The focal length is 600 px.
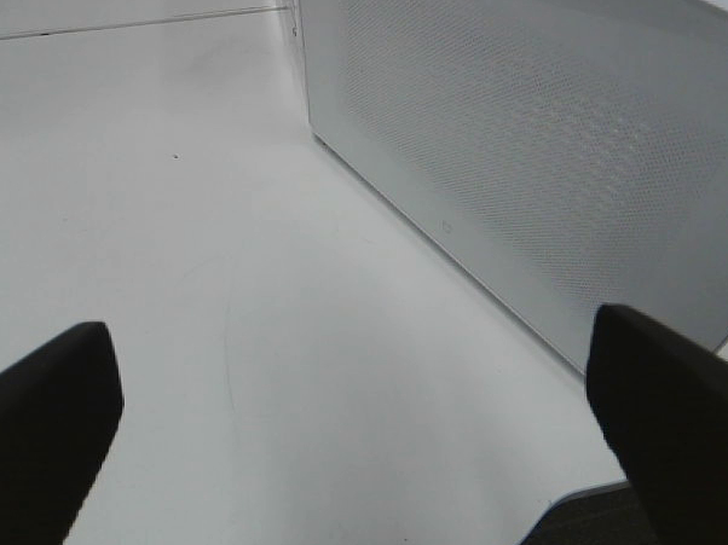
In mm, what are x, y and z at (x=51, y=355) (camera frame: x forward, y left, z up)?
(101, 52, -14)

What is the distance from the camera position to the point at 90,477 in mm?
112

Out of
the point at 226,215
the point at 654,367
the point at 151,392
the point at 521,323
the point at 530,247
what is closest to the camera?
the point at 654,367

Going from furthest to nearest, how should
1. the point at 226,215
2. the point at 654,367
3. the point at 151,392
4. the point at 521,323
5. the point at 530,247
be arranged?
the point at 226,215, the point at 521,323, the point at 151,392, the point at 530,247, the point at 654,367

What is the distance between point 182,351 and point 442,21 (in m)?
0.277

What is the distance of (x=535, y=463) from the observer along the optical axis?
37.7cm

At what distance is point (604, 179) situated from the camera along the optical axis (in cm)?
28.9

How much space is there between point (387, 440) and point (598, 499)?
0.423 ft

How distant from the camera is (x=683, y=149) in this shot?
0.246m

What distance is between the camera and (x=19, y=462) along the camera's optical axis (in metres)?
0.089

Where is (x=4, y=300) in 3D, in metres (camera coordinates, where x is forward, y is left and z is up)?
(0.449, 0.269, -0.021)

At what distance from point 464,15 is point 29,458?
0.289 m

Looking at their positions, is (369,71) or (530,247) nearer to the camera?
(530,247)

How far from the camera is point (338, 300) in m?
0.450

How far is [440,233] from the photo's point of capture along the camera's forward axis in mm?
456

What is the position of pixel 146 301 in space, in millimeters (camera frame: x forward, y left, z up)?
(449, 163, -22)

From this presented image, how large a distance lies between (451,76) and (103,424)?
0.287m

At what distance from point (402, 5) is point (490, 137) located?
3.71 inches

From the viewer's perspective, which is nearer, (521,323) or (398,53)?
(398,53)

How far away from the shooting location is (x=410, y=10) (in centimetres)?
34.3

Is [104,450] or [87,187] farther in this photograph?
[87,187]

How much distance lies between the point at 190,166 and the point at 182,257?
108 mm

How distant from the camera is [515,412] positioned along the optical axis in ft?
1.303
